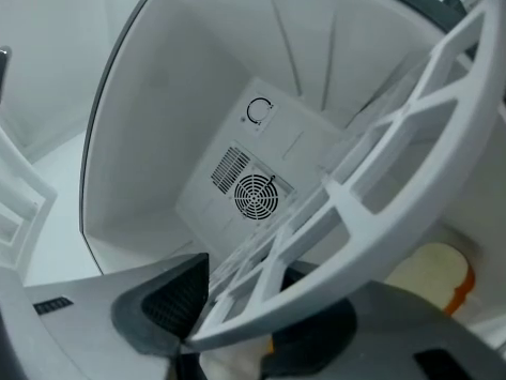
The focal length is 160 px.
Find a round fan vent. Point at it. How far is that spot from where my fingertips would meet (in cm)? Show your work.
Where the fingertips would meet: at (227, 256), depth ≈ 10.7 cm
Round fan vent: at (256, 195), depth ≈ 27.1 cm
Forward = object depth − fingertip depth = 27.1 − 10.7 = 16.4 cm
Right of the fingertips ≈ 3.9 cm
Down from the fingertips ≈ -2.8 cm
Distance = √(forward² + right² + down²) = √(16.4² + 3.9² + (-2.8)²) = 17.1 cm
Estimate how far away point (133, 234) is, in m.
0.262
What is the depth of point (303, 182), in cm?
24.6
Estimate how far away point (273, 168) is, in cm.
26.4
